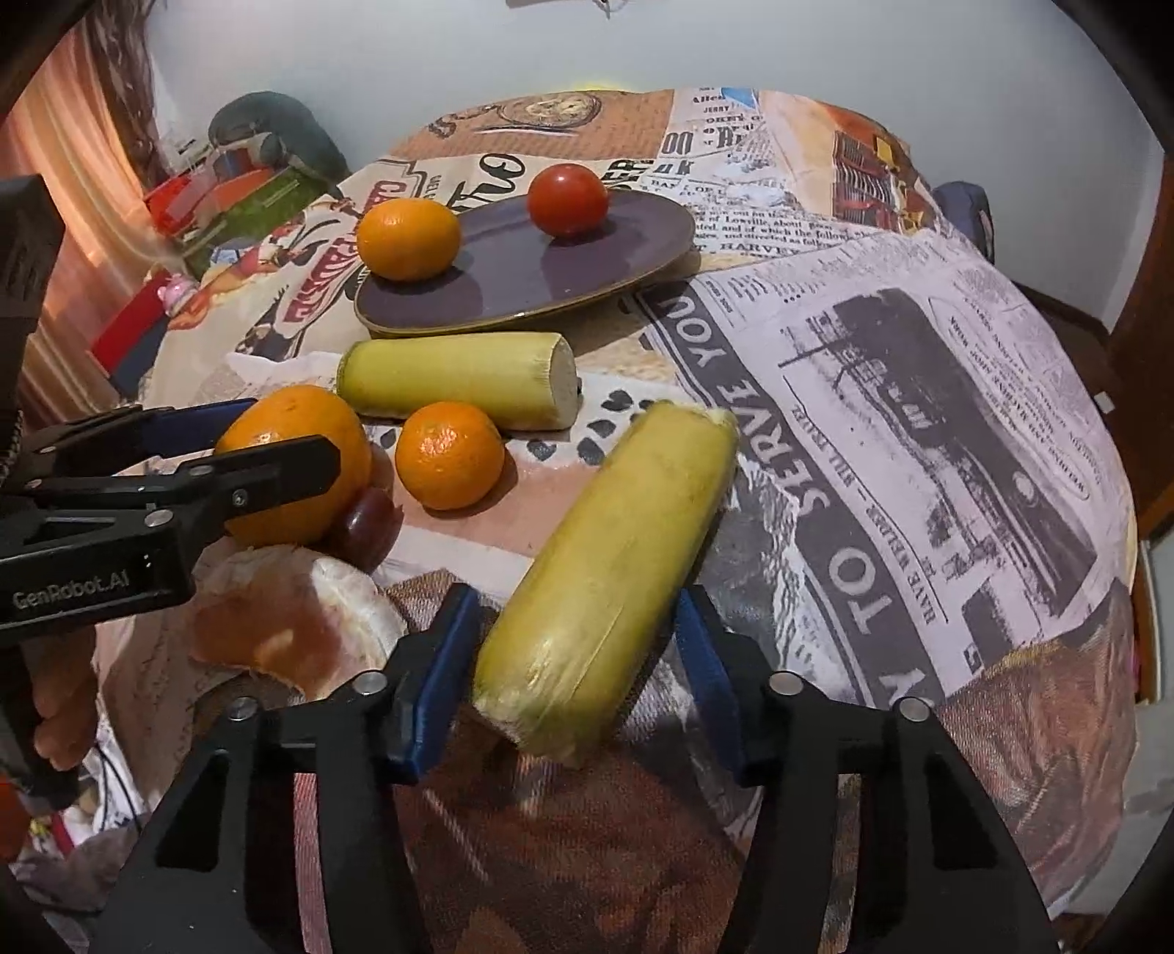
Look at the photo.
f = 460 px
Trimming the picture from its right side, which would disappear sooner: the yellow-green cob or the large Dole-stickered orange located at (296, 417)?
The yellow-green cob.
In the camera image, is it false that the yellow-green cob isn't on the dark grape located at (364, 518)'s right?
Yes.
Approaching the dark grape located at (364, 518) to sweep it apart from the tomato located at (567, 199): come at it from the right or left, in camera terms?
Right.
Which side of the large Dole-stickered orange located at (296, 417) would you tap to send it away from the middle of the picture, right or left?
Right.
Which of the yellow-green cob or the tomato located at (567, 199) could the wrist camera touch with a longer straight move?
The tomato.
